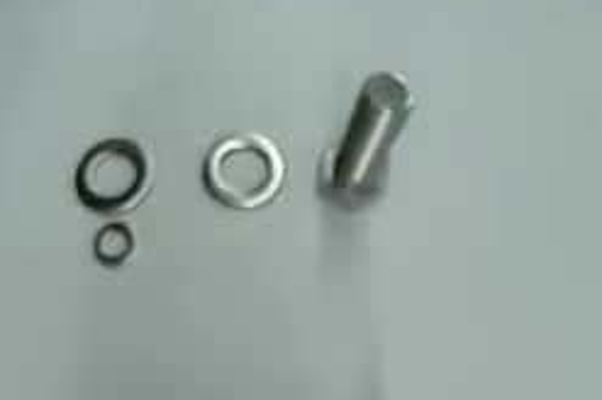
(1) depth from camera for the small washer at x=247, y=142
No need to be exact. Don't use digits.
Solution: Twenty-two centimetres
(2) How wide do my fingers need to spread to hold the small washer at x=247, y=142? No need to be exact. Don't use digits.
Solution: Three centimetres
